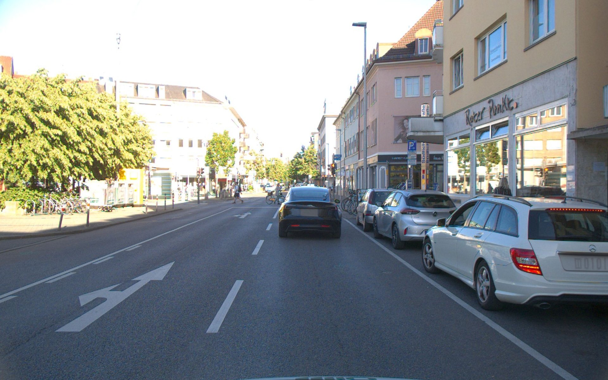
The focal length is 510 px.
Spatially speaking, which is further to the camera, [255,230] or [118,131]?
[118,131]

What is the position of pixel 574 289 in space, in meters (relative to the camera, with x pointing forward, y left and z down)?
(5.65, -2.94, 1.08)

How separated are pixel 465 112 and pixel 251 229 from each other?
32.5 feet

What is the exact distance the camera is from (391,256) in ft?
37.3

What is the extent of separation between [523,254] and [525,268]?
19cm

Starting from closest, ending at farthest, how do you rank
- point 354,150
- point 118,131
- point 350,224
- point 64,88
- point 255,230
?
1. point 255,230
2. point 350,224
3. point 64,88
4. point 118,131
5. point 354,150

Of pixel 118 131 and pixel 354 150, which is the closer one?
pixel 118 131

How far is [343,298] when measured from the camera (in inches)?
278

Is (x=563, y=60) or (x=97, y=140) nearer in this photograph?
(x=563, y=60)

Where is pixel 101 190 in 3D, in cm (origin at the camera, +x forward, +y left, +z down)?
(2888, 1174, 21)

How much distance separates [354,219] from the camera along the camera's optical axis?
2269cm

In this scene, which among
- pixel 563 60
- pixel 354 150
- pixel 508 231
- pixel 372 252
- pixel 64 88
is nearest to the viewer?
pixel 508 231

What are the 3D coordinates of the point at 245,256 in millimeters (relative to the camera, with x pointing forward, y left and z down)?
(10961, 1367, 1418)

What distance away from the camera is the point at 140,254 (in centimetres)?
1142

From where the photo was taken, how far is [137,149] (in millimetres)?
34238

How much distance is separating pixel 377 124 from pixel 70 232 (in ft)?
98.4

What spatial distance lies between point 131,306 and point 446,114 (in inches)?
767

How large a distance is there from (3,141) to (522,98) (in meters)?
22.3

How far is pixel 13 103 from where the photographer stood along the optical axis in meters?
23.8

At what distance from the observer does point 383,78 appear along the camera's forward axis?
42.4 metres

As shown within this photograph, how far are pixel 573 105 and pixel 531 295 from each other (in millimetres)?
8701

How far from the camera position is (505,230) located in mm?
6528

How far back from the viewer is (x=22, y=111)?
24.1 m
